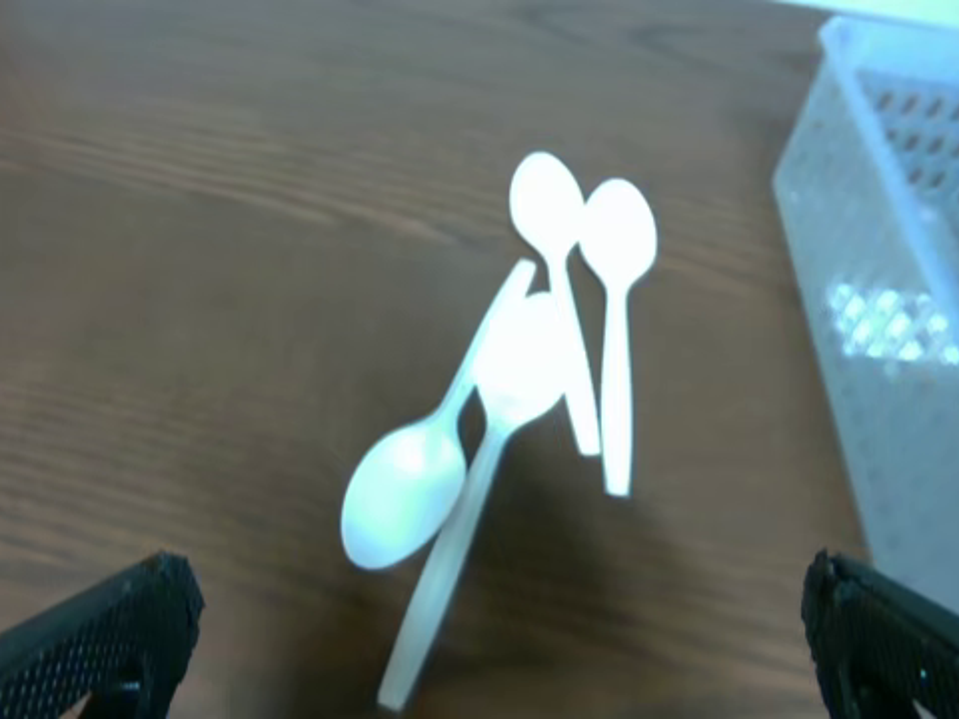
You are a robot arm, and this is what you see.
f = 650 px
1. Which ways, and how much each, should the gripper shift so its fingertips land on the basket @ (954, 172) in inches? Digits only. Count right and down and forward as positive.
+10.0, -0.4, +11.6
